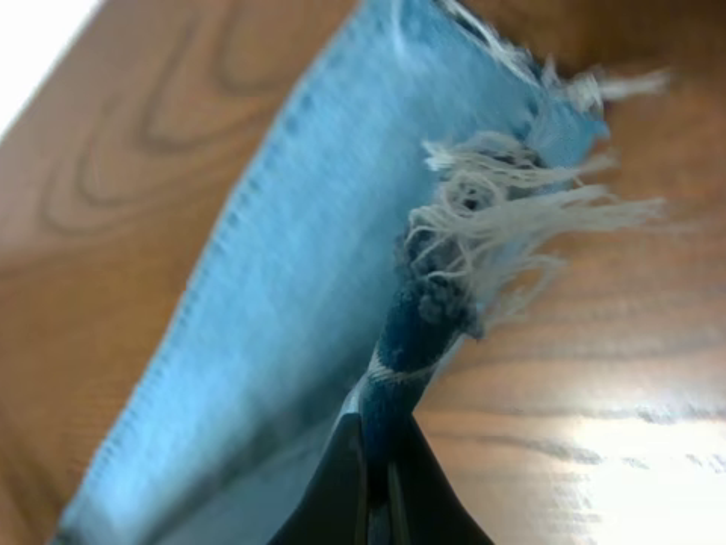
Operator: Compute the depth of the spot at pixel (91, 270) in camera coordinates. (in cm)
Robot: 43.0cm
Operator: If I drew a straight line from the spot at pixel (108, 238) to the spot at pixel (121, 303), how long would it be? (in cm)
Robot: 5.4cm
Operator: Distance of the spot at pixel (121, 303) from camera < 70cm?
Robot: Yes
